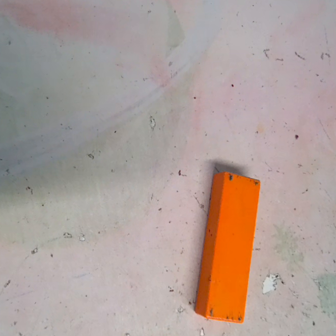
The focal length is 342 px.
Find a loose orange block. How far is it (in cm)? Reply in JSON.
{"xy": [227, 247], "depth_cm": 22.0}
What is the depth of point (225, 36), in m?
0.244
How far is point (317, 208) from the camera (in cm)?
25.9
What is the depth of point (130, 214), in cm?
21.7
